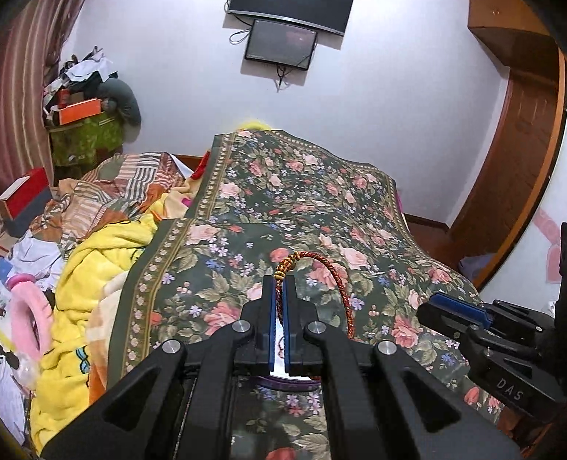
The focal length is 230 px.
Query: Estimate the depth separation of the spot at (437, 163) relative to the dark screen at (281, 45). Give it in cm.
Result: Around 60.3 cm, I think.
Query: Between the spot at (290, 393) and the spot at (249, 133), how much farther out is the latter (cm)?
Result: Close to 52.1 cm.
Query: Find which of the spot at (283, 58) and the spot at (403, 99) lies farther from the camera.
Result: It would be the spot at (403, 99).
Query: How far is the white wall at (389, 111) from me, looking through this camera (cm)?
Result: 134.9 cm.
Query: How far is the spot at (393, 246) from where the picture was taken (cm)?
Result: It's 63.7 cm away.
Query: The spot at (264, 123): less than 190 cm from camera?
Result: yes
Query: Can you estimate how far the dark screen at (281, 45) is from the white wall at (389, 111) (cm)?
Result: roughly 88.8 cm
